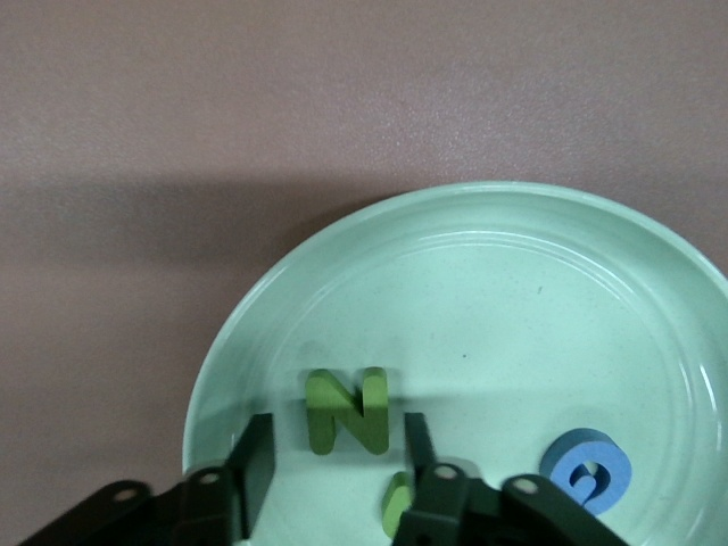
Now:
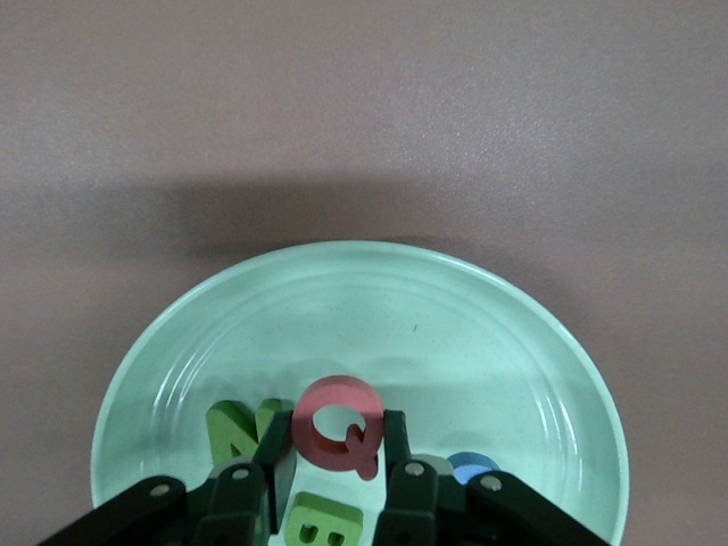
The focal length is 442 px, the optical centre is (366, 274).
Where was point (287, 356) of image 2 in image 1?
[396, 319]
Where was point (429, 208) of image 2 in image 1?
[561, 159]
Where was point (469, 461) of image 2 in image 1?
[587, 437]
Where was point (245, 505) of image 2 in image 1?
on the gripper
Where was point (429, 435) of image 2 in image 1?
[546, 409]
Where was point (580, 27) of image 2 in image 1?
out of view
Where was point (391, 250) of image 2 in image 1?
[543, 195]
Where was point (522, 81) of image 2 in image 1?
[674, 18]
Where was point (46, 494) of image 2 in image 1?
[114, 470]
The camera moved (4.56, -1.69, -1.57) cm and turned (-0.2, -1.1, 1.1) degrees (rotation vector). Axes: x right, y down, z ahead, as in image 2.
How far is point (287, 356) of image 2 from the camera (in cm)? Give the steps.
Match in image 1: (396, 319)
Lens distortion: small
Corrected for the turn = (396, 319) rotated by (0.2, 1.1, -1.1) degrees = (405, 317)
Shift in x = 405 - 287 = 118 px
Pixels from centre = 405 - 366 = 39 px
Depth = (focal length * move right - pixels from centre * move ahead) / shift = (442 * 4.56 - 39 * (-1.57)) / 118 = (2015.52 - (-61.23)) / 118 = 2076.75 / 118 = 17.6 cm
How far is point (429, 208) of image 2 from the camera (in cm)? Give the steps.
Match in image 1: (561, 159)
Lens distortion: small
Corrected for the turn = (561, 159) rotated by (0.2, 1.1, -1.1) degrees = (569, 153)
Shift in x = 569 - 429 = 140 px
Pixels from centre = 569 - 366 = 203 px
Depth = (focal length * move right - pixels from centre * move ahead) / shift = (442 * 4.56 - 203 * (-1.57)) / 140 = (2015.52 - (-318.71)) / 140 = 2334.23 / 140 = 16.7 cm
